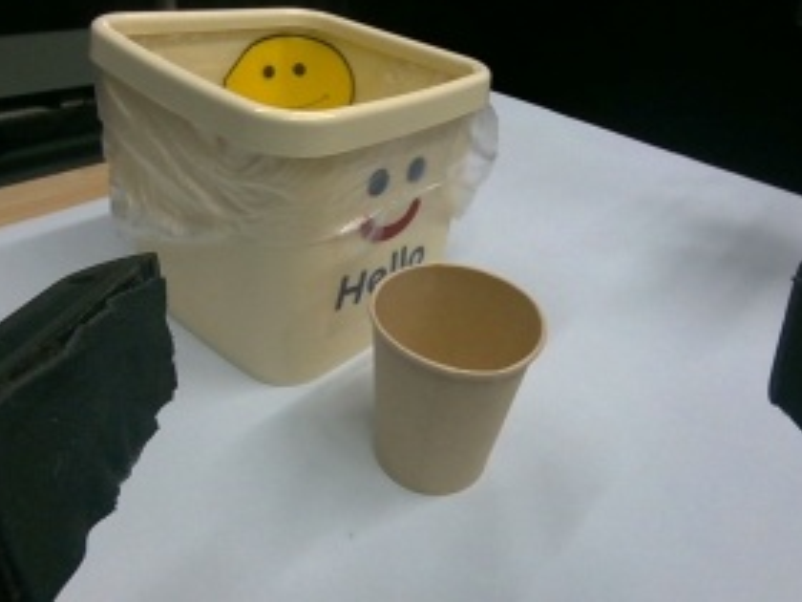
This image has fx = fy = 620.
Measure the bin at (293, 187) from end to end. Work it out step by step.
Physical span ≈ 19.3 cm
Edge pixels: (113, 196), (471, 196)
Span in pixels = 471 - 113 = 358 px
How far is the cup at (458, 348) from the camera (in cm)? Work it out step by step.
Physical span ≈ 9.9 cm
Edge pixels: (458, 265), (458, 488)
Span in pixels = 488 - 265 = 223 px
Distance from the camera = focal length * physical span / span in pixels = 620 * 9.9 / 223 = 27.5 cm
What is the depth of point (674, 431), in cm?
32.8
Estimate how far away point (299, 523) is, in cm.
25.6
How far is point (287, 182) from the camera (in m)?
0.254
